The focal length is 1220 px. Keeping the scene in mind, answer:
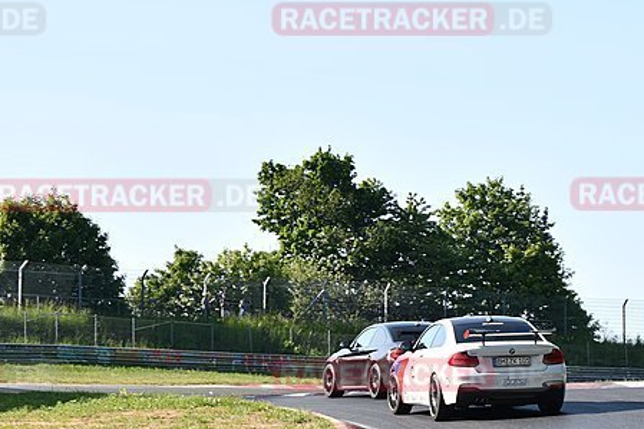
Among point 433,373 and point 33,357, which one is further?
point 33,357

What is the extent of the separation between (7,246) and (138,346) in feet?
128

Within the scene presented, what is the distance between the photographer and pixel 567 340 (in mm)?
49811

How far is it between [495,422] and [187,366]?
28.6 metres

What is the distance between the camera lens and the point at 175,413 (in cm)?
1846

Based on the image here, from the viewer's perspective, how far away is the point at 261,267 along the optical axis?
79.6 metres

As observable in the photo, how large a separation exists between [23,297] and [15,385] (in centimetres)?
752

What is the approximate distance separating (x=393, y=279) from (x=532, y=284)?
13.5m

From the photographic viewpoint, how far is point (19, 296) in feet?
140

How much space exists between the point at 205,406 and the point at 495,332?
191 inches

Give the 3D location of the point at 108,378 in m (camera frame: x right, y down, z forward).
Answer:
(-6.72, 5.16, 39.00)

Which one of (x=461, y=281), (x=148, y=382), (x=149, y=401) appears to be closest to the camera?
(x=149, y=401)

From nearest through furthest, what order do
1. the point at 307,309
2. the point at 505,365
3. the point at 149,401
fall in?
the point at 505,365 → the point at 149,401 → the point at 307,309

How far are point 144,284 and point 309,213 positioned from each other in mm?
28432

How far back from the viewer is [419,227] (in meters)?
71.6

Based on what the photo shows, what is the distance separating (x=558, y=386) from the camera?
17.6 meters

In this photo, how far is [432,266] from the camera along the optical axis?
7050 cm

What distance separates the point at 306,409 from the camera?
66.6ft

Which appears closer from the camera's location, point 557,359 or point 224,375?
point 557,359

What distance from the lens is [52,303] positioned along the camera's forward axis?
43.2 meters

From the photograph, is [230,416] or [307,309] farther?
[307,309]

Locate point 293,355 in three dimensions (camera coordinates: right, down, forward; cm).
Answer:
(-108, 534, 4643)

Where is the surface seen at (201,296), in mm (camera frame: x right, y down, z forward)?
(-4590, 3134, 47072)
